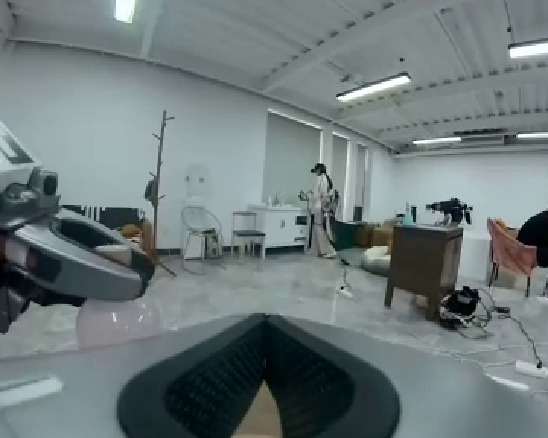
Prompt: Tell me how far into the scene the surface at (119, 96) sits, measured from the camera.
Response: 2.50 m

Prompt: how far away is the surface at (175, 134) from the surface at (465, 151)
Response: 6.01 m

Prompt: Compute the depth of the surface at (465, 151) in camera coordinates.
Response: 4.34 m

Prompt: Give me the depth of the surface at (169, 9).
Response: 1.81 m

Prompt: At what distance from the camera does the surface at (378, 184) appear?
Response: 5.65 m

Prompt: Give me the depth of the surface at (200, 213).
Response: 3.17 m

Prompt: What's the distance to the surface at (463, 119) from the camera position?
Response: 3.84 m

